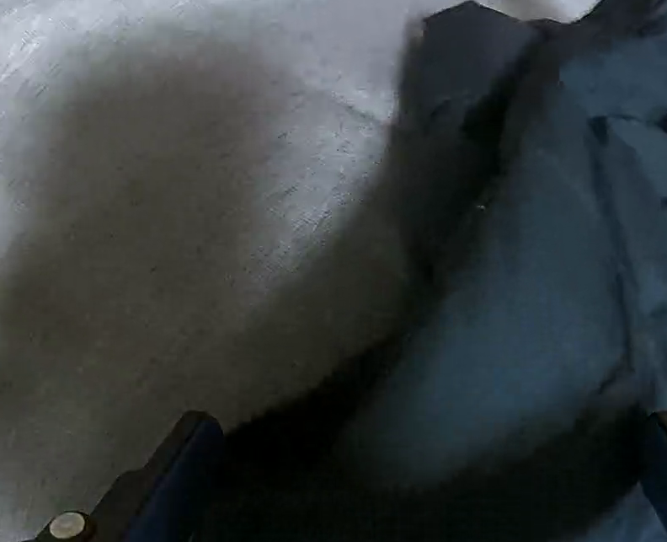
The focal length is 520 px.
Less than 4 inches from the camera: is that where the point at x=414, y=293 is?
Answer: no
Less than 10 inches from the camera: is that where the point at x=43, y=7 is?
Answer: yes
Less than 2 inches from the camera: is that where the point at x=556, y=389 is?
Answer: no
